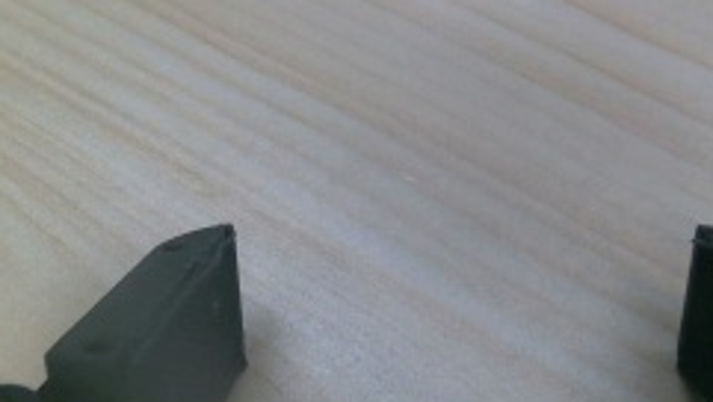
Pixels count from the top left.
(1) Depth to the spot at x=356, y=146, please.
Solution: around 12.6 cm
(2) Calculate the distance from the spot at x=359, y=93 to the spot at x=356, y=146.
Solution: around 1.3 cm
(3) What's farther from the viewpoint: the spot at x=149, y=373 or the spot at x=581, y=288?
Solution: the spot at x=581, y=288
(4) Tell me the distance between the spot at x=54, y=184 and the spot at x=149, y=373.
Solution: around 7.3 cm
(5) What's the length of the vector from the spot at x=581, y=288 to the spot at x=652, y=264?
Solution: around 1.4 cm
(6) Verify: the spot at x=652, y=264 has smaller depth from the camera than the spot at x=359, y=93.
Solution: yes
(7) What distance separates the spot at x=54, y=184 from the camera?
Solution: around 12.5 cm
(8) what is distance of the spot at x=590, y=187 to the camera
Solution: around 11.7 cm
